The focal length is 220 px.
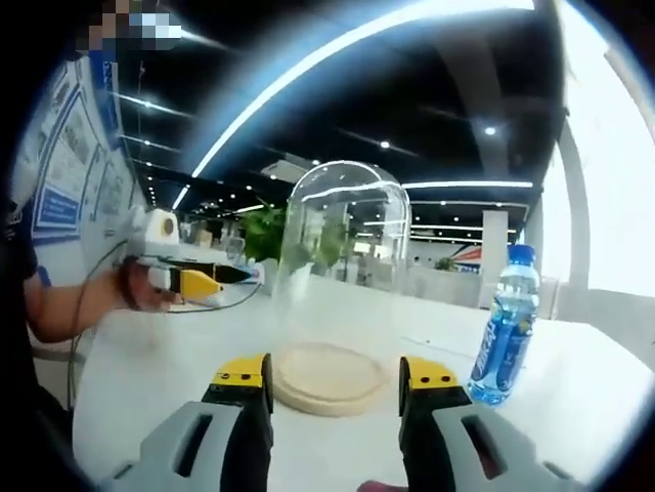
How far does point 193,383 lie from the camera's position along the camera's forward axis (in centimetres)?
17.4

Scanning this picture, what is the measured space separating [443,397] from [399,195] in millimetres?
205

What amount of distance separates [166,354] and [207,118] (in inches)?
141.20

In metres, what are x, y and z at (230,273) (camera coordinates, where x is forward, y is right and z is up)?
(0.291, -0.154, -0.032)

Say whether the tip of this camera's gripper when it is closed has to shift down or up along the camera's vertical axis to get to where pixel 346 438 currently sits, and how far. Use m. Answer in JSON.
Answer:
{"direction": "down", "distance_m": 0.118}

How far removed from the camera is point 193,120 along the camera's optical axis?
7.953 ft

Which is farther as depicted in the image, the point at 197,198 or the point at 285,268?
the point at 197,198

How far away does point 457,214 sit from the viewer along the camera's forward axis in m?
4.57

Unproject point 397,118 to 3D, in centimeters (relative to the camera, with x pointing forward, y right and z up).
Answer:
(242.0, 82.3, 177.5)

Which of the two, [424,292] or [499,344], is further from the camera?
[424,292]

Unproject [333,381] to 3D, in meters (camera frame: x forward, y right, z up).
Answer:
(0.225, -0.003, -0.155)

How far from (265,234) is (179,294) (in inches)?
16.68

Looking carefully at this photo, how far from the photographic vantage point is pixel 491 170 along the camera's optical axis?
287.1 cm

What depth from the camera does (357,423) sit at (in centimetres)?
16.8

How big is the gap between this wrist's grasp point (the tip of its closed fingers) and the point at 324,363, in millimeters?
178

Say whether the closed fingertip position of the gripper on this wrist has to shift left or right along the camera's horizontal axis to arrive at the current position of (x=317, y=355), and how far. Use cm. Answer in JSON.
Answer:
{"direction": "left", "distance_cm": 3.8}

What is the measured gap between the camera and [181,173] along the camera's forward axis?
402.5cm

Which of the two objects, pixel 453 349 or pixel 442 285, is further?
pixel 442 285

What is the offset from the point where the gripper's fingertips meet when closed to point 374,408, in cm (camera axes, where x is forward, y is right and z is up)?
(6.9, 3.2, -12.3)

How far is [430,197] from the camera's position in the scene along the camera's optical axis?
170.00 inches

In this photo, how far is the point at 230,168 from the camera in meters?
4.00

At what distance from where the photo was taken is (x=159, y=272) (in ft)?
0.59

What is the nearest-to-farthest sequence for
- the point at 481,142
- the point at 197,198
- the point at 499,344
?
the point at 499,344 → the point at 481,142 → the point at 197,198

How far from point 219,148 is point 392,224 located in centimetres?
409.4

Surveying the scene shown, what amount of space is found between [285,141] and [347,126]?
1.11 meters

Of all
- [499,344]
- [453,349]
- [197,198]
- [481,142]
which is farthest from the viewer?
[197,198]

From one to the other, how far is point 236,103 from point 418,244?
4.66 meters
